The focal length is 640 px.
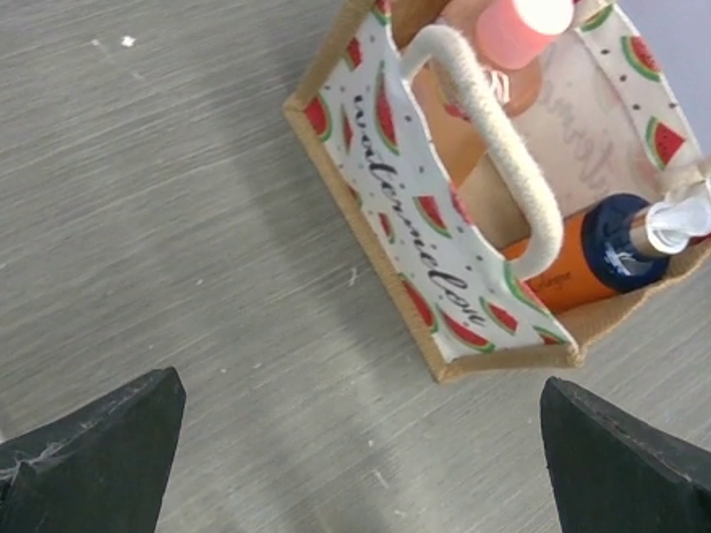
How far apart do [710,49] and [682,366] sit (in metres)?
0.27

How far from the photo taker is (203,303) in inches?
15.75

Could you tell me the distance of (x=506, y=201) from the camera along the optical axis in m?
0.49

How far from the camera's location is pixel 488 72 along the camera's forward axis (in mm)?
292

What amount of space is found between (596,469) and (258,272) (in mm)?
325

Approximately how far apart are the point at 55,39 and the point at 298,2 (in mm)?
164

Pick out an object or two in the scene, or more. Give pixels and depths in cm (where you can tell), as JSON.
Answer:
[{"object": "canvas bag", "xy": [421, 282], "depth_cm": 40.1}, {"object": "blue band", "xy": [600, 255]}, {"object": "pinkish bottle", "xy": [507, 36], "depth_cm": 27.6}]

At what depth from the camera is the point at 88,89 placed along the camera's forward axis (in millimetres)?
405

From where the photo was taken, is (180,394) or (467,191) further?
(467,191)

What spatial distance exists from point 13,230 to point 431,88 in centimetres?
25.2

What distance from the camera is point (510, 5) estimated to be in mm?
268

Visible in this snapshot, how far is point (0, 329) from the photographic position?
1.183 ft

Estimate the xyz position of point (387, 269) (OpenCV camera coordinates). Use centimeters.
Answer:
(2.3, 0.3, 44.1)

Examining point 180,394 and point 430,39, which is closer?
point 180,394

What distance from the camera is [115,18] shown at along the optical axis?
1.379 feet

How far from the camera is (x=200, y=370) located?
1.281 feet

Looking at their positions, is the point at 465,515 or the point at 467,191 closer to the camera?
the point at 465,515

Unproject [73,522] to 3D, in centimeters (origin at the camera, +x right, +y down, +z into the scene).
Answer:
(-4.3, 3.9, 9.3)
